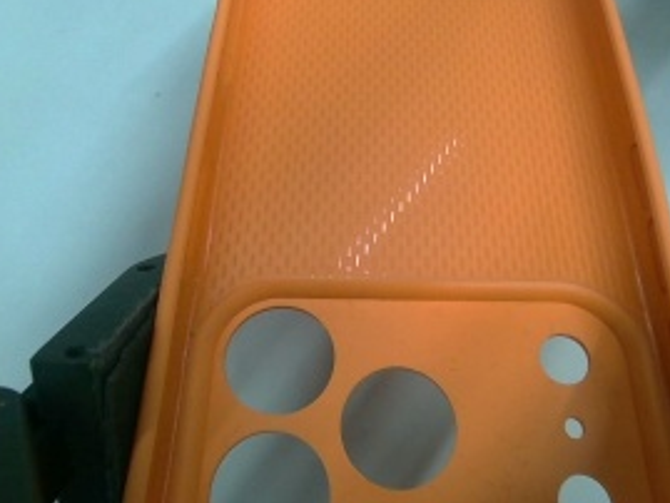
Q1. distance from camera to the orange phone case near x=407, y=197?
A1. I'd estimate 9 cm.

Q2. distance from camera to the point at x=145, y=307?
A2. I'd estimate 8 cm.

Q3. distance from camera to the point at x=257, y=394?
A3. I'd estimate 14 cm.

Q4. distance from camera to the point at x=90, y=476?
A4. I'd estimate 7 cm.

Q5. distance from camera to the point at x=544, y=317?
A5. I'd estimate 8 cm.

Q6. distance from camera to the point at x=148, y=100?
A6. I'd estimate 17 cm.

